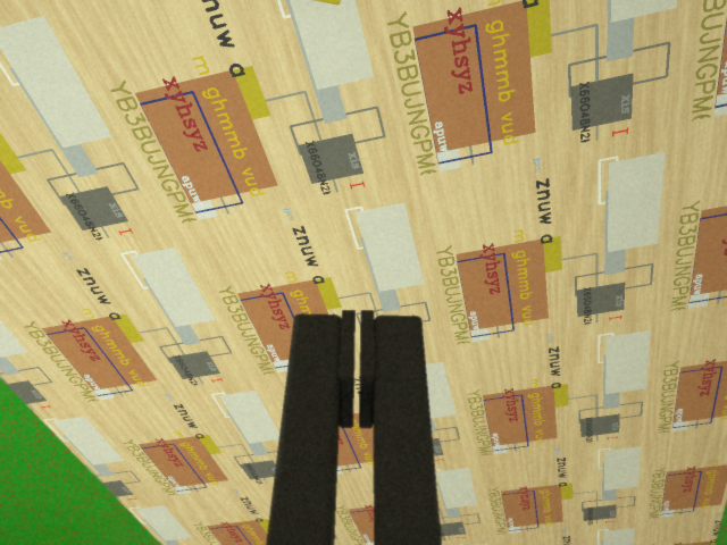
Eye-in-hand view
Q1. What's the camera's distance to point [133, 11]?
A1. 346 millimeters

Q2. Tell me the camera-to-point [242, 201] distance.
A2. 428 millimeters

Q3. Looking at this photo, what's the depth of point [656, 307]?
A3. 491 millimeters

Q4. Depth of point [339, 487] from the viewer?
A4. 669 millimeters

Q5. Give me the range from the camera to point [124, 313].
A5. 500 millimeters

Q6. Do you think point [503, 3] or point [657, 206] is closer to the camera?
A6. Point [503, 3]

